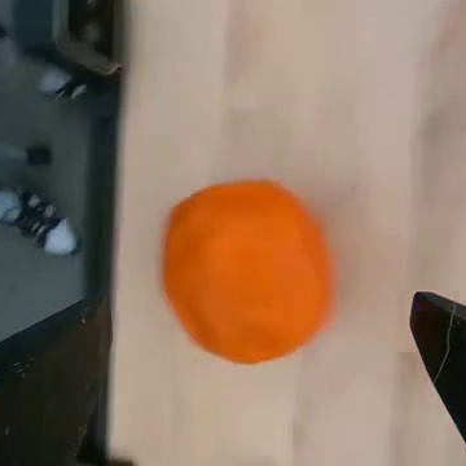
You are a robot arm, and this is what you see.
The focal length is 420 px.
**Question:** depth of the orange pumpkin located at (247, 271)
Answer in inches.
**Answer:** 5.7 inches.

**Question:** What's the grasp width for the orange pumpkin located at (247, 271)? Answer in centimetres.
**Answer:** 6.1 centimetres.

